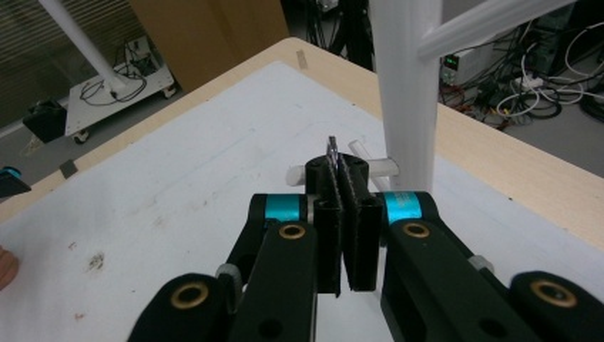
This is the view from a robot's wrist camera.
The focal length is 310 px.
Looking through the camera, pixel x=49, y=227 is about 38 centimetres away.
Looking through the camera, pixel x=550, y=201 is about 25 centimetres away.
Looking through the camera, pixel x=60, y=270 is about 33 centimetres away.
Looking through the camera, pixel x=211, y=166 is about 37 centimetres away.
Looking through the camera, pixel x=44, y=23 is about 193 centimetres away.
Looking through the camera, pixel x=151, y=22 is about 152 centimetres away.
